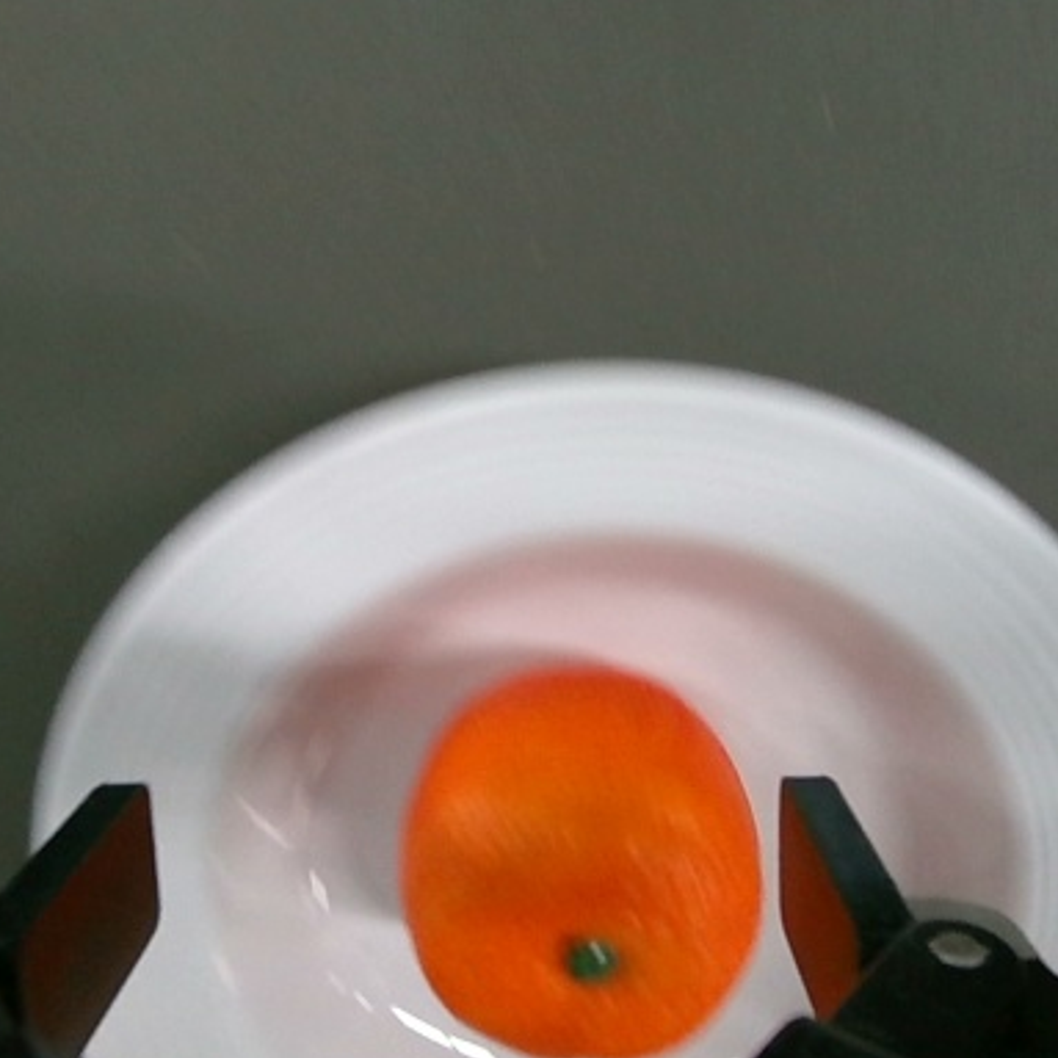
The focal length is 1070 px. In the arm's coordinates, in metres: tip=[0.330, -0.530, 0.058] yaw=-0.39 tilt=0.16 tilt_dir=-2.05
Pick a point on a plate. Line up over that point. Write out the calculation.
Plate: pixel (736, 537)
Going straight down, the gripper lands at: (474, 821)
Offset right in the image ≈ 0.047 m
Offset up in the image ≈ 0.036 m
Image right, in the arm's axes = (cos(yaw), sin(yaw)) = (cos(-0.39), sin(-0.39)) = (0.925, -0.380)
Image up, in the arm's axes = (-sin(yaw), cos(yaw)) = (0.380, 0.925)
Move = offset right × image right + offset up × image up = 0.047 × (0.925, -0.380) + 0.036 × (0.380, 0.925) = (0.057, 0.015) m
Target = tip + move = (0.330, -0.530) + (0.057, 0.015) = (0.387, -0.515) m
Distance to move = √(0.057² + 0.015²) = 0.059 m
Lined up before the move (within 0.02 m)? 0.059 ≥ 0.02, so no
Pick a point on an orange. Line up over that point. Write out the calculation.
Orange: pixel (581, 882)
Going straight down, the gripper lands at: (474, 821)
Offset right in the image ≈ 0.017 m
Offset up in the image ≈ -0.007 m
Image right, in the arm's axes = (cos(yaw), sin(yaw)) = (cos(-0.39), sin(-0.39)) = (0.925, -0.380)
Image up, in the arm's axes = (-sin(yaw), cos(yaw)) = (0.380, 0.925)
Move = offset right × image right + offset up × image up = 0.017 × (0.925, -0.380) + (-0.007) × (0.380, 0.925) = (0.013, -0.013) m
Target = tip + move = (0.330, -0.530) + (0.013, -0.013) = (0.343, -0.543) m
Distance to move = √(0.013² + (-0.013)²) = 0.018 m
Lined up before the move (within 0.02 m)? 0.018 < 0.02, so yes
